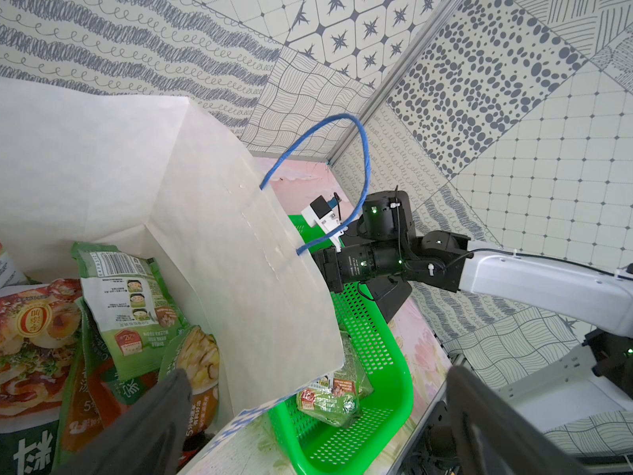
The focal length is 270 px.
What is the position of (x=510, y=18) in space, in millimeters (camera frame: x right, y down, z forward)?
(455, -478, 606)

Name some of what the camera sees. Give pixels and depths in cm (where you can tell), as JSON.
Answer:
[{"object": "black-banded packet", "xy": [26, 448], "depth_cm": 22.5}, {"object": "blue cord handle", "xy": [358, 164]}]

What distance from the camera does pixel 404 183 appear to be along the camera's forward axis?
2.753ft

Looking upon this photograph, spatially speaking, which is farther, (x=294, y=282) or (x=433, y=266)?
(x=433, y=266)

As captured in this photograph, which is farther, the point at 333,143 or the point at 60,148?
the point at 333,143

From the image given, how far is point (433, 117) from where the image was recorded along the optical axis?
752mm

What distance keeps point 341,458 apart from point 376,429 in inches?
2.60

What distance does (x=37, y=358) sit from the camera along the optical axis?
9.79 inches

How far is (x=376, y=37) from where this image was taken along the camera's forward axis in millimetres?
666

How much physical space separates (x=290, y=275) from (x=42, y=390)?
0.789ft

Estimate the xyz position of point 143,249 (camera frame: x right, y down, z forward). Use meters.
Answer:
(-0.249, 0.017, 0.386)

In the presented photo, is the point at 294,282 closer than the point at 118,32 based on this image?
Yes

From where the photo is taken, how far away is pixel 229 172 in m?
0.284

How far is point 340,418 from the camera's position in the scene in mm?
425

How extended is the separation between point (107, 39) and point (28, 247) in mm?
321

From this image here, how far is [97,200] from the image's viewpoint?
286mm

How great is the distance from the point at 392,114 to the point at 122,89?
27.68 inches

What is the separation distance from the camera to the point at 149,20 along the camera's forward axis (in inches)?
16.30
